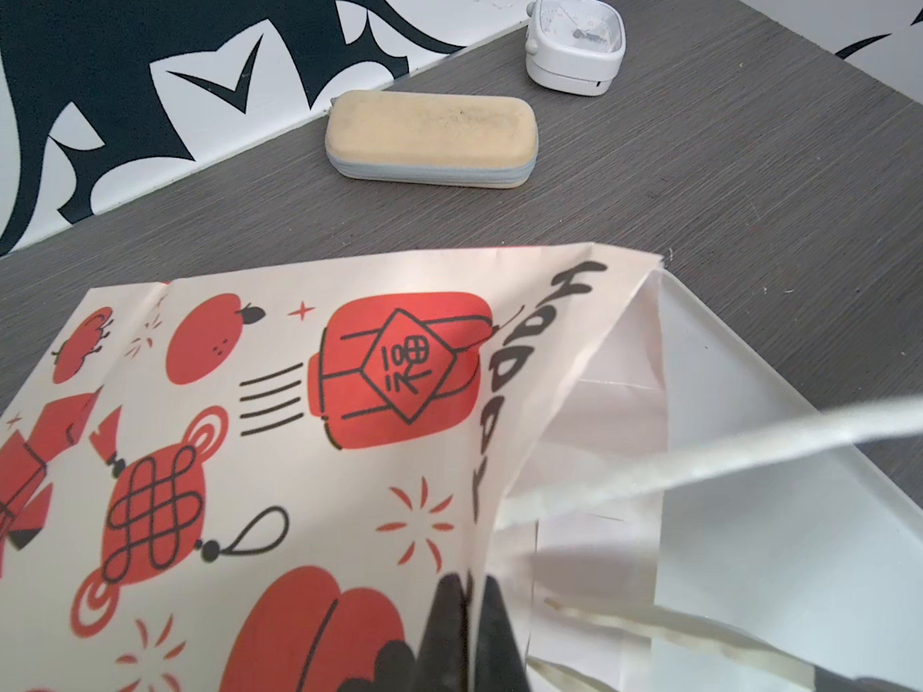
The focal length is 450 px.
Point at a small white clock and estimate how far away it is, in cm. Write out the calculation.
Pixel: (574, 44)
Edges: (527, 38), (624, 50)
Size in the image = √((624 - 527)² + (50 - 38)²) = 98 px
Real size ≈ 9.0 cm
Distance = focal length · real size / size in the image = 450 · 9.0 / 98 = 41.3 cm
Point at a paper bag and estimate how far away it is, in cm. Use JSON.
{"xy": [254, 455], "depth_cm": 18.3}
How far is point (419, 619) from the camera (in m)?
0.149
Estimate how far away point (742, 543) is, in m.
0.259
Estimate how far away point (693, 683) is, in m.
0.231
